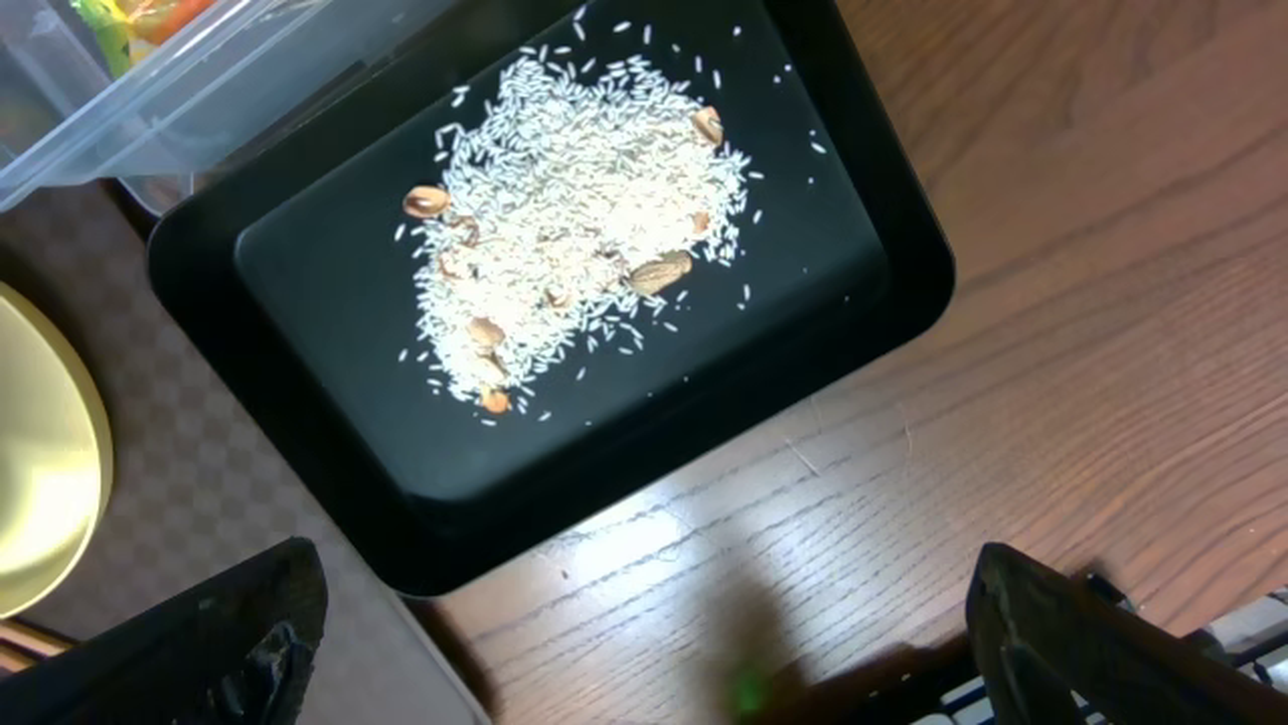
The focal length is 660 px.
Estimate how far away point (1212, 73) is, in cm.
27.2
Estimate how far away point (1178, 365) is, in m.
0.306
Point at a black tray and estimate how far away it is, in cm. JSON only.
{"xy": [278, 262], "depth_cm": 28.4}
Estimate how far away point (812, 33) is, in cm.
25.3
